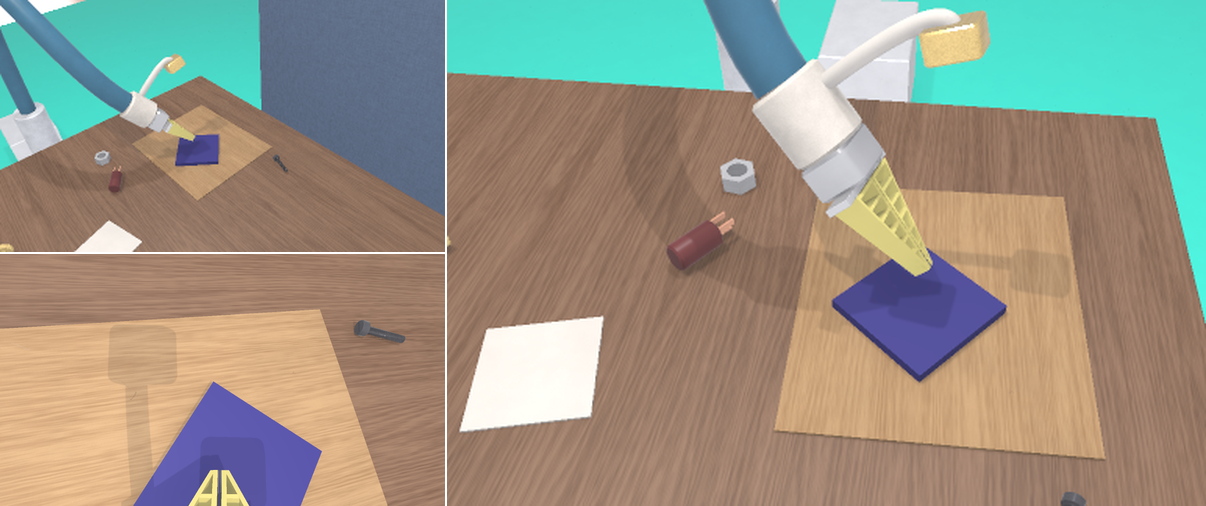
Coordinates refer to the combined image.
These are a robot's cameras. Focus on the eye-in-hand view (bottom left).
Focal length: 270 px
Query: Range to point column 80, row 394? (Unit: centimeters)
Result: Roughly 19.2 cm from the viewpoint.
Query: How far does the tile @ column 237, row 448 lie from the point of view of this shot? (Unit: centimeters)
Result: Maybe 19.6 cm.
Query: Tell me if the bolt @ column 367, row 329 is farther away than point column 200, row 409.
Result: Yes.
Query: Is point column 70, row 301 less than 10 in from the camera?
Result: Yes.
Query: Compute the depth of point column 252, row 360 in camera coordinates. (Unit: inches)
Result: Roughly 9.2 in.
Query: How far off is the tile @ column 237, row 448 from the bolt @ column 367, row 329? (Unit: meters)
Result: Somewhere around 0.176 m.
